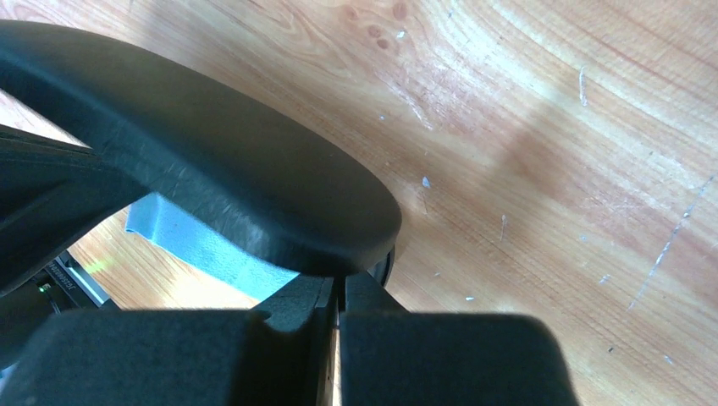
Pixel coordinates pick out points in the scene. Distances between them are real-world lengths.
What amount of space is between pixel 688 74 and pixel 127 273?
314mm

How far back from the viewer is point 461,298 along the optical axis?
0.458 feet

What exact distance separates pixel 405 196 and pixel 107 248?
0.790ft

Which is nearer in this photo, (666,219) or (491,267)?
(666,219)

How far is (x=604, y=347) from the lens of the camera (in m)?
0.12

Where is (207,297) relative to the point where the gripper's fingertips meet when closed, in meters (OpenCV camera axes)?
(-0.085, 0.040, 0.073)

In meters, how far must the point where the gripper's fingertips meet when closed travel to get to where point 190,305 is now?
0.14

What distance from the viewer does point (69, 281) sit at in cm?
30.6

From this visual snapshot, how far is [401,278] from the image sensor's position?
15.0cm

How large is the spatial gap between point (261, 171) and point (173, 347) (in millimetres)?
67

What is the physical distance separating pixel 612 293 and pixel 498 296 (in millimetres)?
35

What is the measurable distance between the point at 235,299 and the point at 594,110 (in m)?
0.19

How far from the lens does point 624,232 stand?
0.11 meters

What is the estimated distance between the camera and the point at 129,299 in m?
0.27

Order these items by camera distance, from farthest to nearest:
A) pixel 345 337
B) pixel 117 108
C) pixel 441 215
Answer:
pixel 441 215 > pixel 117 108 > pixel 345 337

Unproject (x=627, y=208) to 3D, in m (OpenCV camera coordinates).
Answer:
(0.079, 0.002, 0.105)

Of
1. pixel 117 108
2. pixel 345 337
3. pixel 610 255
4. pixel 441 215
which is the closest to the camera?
pixel 345 337

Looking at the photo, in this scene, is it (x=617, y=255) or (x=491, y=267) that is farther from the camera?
(x=491, y=267)

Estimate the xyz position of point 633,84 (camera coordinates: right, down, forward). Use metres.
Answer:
(0.074, -0.031, 0.096)

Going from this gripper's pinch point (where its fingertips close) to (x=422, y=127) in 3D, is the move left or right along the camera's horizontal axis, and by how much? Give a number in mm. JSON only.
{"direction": "right", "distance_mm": 29}

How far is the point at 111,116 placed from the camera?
8.9 centimetres

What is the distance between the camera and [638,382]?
11.7 cm

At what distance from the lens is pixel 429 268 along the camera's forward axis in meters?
0.14

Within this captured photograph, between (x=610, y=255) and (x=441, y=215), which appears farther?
(x=441, y=215)

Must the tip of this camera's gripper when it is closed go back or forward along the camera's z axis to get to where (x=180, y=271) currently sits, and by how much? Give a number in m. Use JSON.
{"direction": "forward", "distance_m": 0.078}

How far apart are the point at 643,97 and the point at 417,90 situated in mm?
63

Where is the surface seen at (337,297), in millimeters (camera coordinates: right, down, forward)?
(-5, 24, 92)
